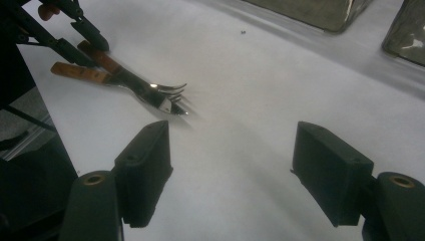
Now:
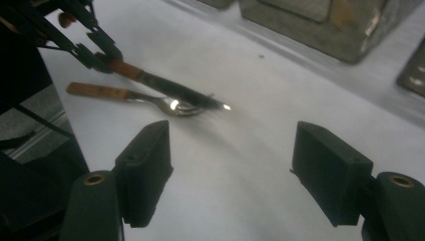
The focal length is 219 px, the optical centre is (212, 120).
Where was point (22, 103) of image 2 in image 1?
[12, 104]
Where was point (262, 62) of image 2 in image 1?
[244, 38]
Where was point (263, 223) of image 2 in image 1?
[248, 201]
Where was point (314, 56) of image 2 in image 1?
[297, 28]
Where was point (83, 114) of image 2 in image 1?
[63, 106]
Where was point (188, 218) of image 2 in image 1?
[173, 202]
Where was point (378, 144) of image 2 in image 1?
[364, 113]
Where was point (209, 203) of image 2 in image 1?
[194, 185]
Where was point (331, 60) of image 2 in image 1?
[315, 31]
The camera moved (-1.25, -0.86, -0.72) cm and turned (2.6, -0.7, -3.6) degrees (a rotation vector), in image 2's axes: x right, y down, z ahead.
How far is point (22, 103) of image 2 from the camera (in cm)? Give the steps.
Match in image 1: (12, 104)
Lens distortion: small
Corrected for the turn = (12, 104) rotated by (-2.6, 0.7, 3.6) degrees = (19, 102)
Shift in x = 19 − 22 = -3 px, too small to triangulate
Estimated depth ≈ 138.1 cm
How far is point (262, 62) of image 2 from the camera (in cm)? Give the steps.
Match in image 1: (244, 38)
Lens distortion: small
Corrected for the turn = (244, 38) rotated by (-2.6, 0.7, 3.6) degrees = (251, 51)
Shift in x = 251 − 262 = -11 px
Pixels from centre = 251 − 212 = 39 px
Depth = (focal length × move right − pixels from centre × move ahead) / shift = (219 × (-1.25) − 39 × (-0.72)) / (-11) = (-273.75 − (-28.08)) / (-11) = -245.67 / (-11) = 22.3 cm
